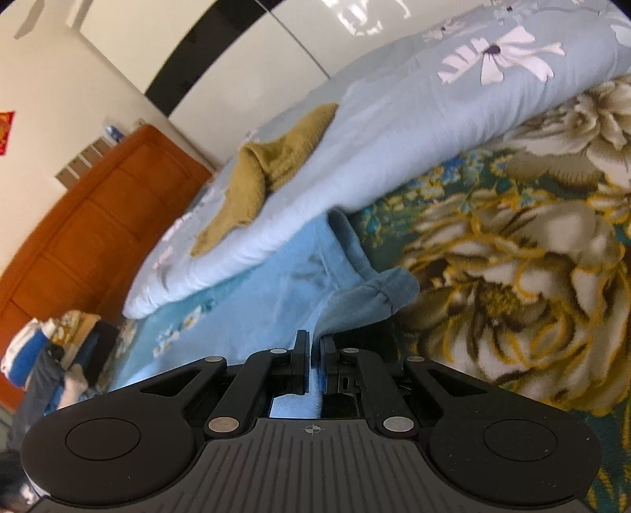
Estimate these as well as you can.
Compute the depth of point (193, 33) in camera coordinates. Use cm. Digits only.

123.1

From where the camera stands, is the mustard garment at (269, 170) or the pale flowered quilt at (414, 118) closer?

pale flowered quilt

Tell me the distance from the viewpoint to point (493, 85). Use cm. Digits only.

22.1

what depth is point (199, 353) at
Use cm. Digits only.

40.0

Depth to point (142, 229), please. Use cm. Digits only.

132.8

Find which of point (298, 171) and point (295, 358) lies farther from the camera.

point (298, 171)

is point (357, 100) further away than 28 centimetres from cam

yep

